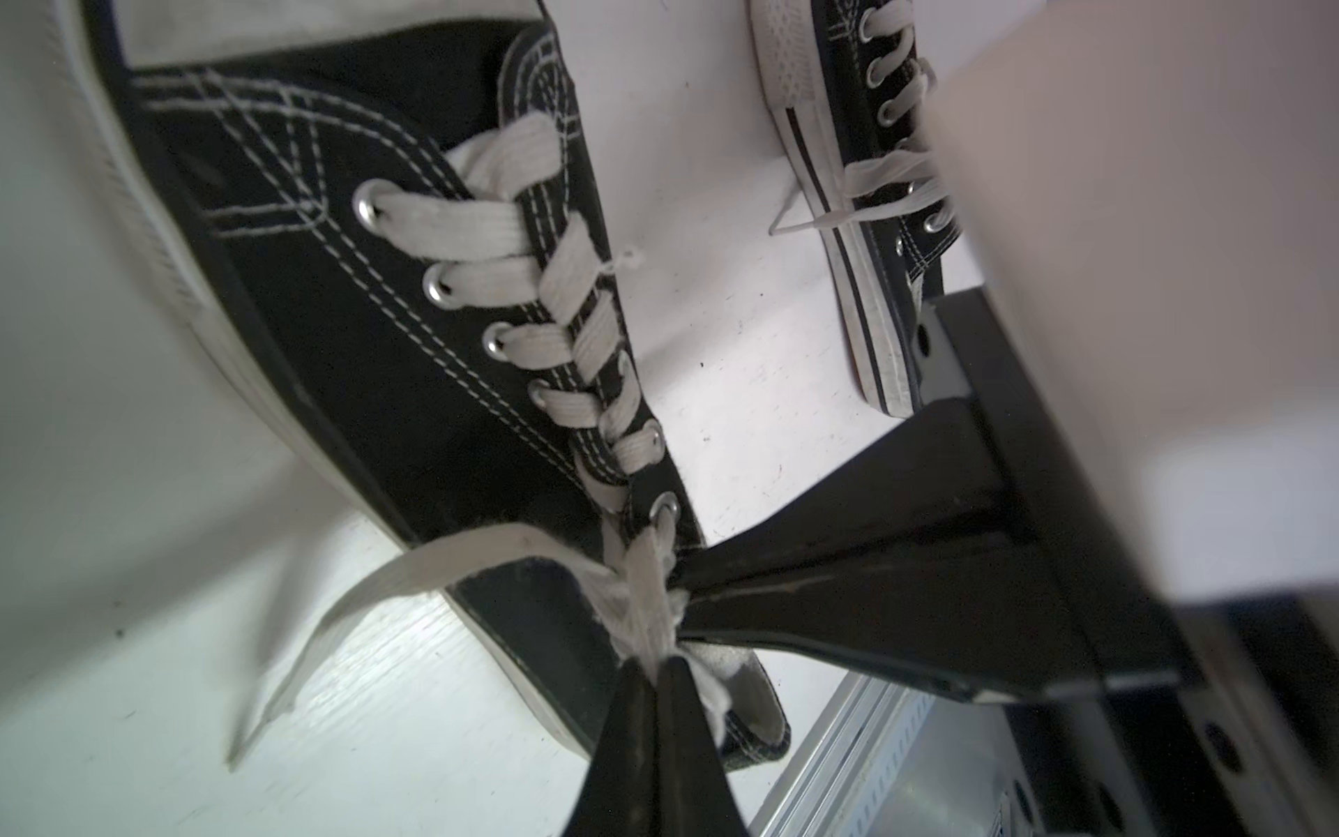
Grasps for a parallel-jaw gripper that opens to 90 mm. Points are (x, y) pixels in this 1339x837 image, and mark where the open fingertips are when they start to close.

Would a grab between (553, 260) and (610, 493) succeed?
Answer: No

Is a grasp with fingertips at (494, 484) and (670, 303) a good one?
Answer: Yes

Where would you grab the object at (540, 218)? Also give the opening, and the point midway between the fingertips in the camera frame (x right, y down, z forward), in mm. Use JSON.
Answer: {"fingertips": [[497, 429], [656, 360]], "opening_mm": 43, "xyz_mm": [-20, -4, 116]}

